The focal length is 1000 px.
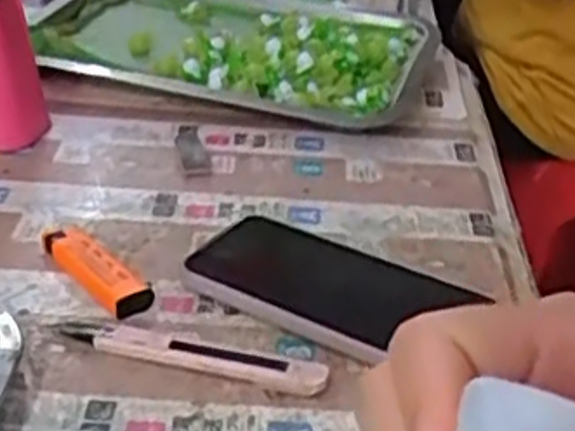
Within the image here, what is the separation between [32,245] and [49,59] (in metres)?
0.219

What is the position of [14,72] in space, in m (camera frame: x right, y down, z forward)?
(-0.209, -0.110, 0.760)

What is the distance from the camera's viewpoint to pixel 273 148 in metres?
0.687

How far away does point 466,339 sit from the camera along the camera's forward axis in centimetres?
20.0

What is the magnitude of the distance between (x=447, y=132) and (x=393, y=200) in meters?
0.116

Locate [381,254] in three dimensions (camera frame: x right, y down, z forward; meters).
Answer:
(0.053, 0.022, 0.569)

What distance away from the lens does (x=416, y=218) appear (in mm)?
610

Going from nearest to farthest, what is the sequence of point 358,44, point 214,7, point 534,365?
point 534,365
point 358,44
point 214,7

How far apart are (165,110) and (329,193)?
156 millimetres

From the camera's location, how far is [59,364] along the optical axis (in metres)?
0.478

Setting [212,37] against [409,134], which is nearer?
[409,134]

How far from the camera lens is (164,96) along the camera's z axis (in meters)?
0.723

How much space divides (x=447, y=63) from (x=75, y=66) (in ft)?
0.973

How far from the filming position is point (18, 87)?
782 mm

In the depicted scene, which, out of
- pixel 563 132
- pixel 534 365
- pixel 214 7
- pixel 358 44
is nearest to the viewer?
pixel 534 365

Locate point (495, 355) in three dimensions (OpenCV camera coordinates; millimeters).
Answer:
(41, 28, 200)

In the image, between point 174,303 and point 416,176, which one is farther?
point 416,176

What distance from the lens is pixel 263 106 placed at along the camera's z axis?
0.717 meters

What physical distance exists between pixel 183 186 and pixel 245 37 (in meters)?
0.211

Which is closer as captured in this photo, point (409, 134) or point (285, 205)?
point (285, 205)

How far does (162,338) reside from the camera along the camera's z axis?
19.09 inches

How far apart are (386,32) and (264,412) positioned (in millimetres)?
458

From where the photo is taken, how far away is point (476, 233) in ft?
1.963
